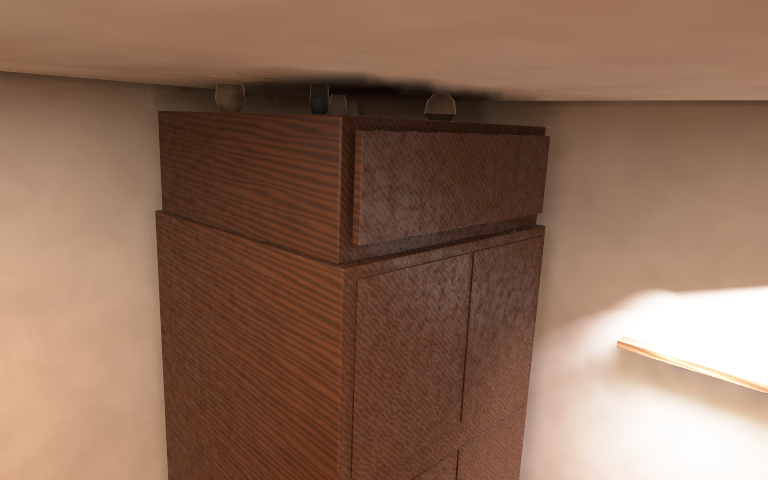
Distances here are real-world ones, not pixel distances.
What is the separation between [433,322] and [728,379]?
4.801ft

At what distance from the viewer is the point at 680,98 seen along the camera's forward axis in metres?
2.52

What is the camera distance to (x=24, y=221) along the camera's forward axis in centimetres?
272.1

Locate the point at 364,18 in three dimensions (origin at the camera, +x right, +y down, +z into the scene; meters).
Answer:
(-0.034, -0.388, 0.939)

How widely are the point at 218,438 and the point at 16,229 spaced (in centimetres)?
147.7

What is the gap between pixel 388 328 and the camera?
86.21 inches

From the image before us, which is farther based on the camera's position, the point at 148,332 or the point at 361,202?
the point at 148,332

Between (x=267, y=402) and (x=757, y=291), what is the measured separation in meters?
2.34

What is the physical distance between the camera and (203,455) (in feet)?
9.78

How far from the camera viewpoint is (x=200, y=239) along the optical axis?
269.6 cm

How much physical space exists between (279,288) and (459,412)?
3.809ft

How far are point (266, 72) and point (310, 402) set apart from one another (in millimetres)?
1326

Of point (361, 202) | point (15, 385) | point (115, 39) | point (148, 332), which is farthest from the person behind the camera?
point (148, 332)

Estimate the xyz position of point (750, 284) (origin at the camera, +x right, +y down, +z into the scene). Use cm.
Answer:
(173.0, 21.0, 253.2)

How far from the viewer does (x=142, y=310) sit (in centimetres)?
324.2

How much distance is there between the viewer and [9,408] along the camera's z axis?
110.98 inches

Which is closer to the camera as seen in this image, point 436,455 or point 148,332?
point 436,455

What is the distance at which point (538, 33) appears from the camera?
101.3 cm

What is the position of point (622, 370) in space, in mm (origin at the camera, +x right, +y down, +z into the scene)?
(1337, 731, 3006)

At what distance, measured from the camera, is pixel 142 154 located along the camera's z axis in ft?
10.12

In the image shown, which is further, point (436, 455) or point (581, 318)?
point (581, 318)

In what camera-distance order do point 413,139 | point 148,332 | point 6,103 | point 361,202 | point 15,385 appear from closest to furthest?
point 361,202
point 413,139
point 6,103
point 15,385
point 148,332

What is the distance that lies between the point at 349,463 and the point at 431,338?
2.071 ft
